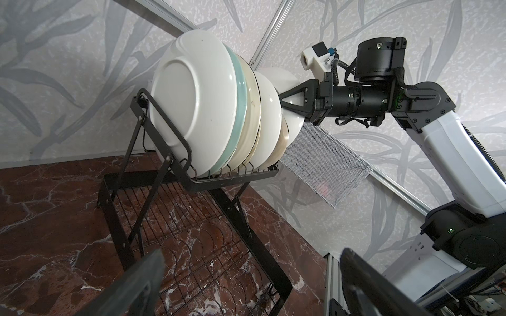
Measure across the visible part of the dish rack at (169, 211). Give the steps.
Actual span ≈ 47.5 cm
Edge pixels: (104, 175), (289, 281)
Span in pixels = √((289 - 104)² + (281 - 175)²) = 213 px
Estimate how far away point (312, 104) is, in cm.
33.5
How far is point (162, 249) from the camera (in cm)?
39.1
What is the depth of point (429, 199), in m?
0.603
